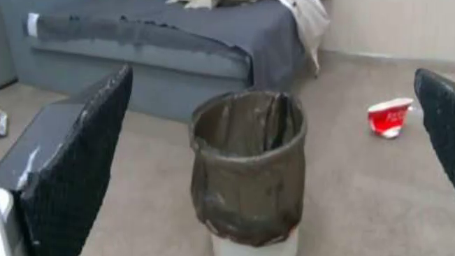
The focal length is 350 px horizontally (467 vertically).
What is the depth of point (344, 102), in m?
1.350
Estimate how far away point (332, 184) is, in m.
0.985
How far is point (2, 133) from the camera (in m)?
1.424
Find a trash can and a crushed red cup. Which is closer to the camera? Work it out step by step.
Trash can: pixel (247, 135), depth ≈ 86.1 cm
Crushed red cup: pixel (387, 115), depth ≈ 112.7 cm
Comparison: 86.1 < 112.7
Answer: trash can
